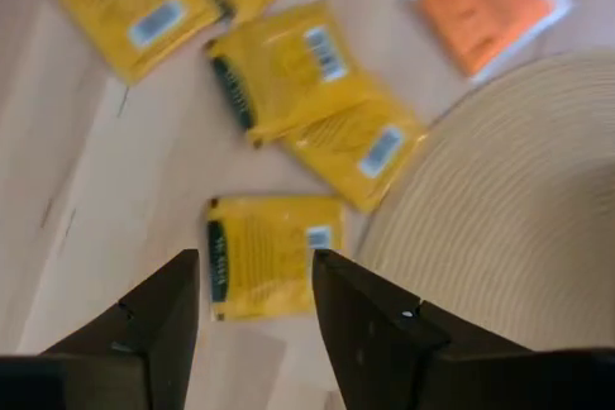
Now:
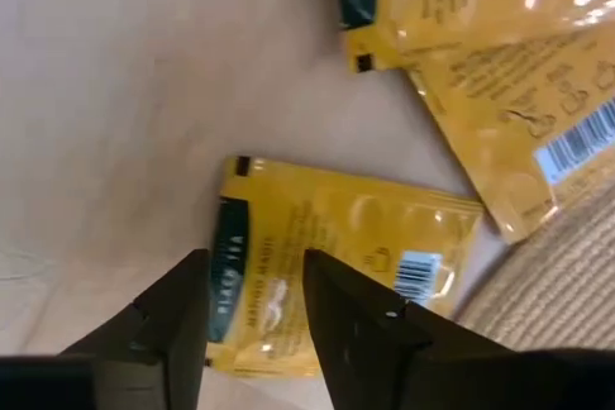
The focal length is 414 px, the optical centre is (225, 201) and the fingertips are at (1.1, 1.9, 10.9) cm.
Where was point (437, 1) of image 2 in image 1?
[282, 109]
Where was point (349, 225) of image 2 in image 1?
[276, 222]
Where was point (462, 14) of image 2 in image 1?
[296, 111]
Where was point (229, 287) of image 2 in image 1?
[222, 267]
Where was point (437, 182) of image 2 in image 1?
[315, 191]
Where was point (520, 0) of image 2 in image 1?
[321, 99]
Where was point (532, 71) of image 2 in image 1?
[340, 128]
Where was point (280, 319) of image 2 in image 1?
[255, 280]
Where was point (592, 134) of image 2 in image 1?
[383, 150]
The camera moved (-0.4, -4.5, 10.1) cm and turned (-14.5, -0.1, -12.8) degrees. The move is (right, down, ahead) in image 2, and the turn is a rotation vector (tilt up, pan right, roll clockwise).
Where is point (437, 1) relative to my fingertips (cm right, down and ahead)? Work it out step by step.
In image 1: (282, 109)
Lens distortion: small
Without the rotation = (282, 109) rotated by (14.5, 0.1, 12.8) degrees = (321, 8)
Disparity in x = 321 - 437 = -116 px
Pixels from centre = 321 - 225 = 96 px
Depth = (focal length * move right - pixels from centre * move ahead) / disparity = (414 * (-0.4) - 96 * 10.1) / (-116) = (-165.6 - 969.6) / (-116) = -1135.2 / (-116) = 9.8 cm
Right of the camera = (x - centre x) * depth / focal length = (437 - 225) * 9.8 / 414 = 5.0 cm
Down from the camera = (y - centre y) * depth / focal length = (1 - 201) * 9.8 / 414 = -4.7 cm
From the fingertips = (right, down, depth) - fingertips = (5.0, -4.7, 9.8) - (1.1, 1.9, 10.9) = (3.9, -6.6, -1.1) cm
If I closed now, would that point be between the fingertips? no
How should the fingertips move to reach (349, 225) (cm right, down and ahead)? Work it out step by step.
In image 1: (276, 222)
Lens distortion: small
Without the rotation = (276, 222) rotated by (14.5, 0.1, 12.8) degrees = (283, 128)
Disparity in y = 128 - 225 = -97 px
Pixels from centre = 128 - 201 = -73 px
Depth = (focal length * move down - pixels from centre * move ahead) / disparity = (414 * (-4.5) - (-73) * 10.1) / (-97) = (-1863 - (-737.3)) / (-97) = -1125.7 / (-97) = 11.6 cm
Right of the camera = (x - centre x) * depth / focal length = (349 - 225) * 11.6 / 414 = 3.5 cm
Down from the camera = (y - centre y) * depth / focal length = (225 - 201) * 11.6 / 414 = 0.7 cm
From the fingertips = (right, down, depth) - fingertips = (3.5, 0.7, 11.6) - (1.1, 1.9, 10.9) = (2.4, -1.2, 0.7) cm
If I closed now, would that point be between the fingertips? maybe
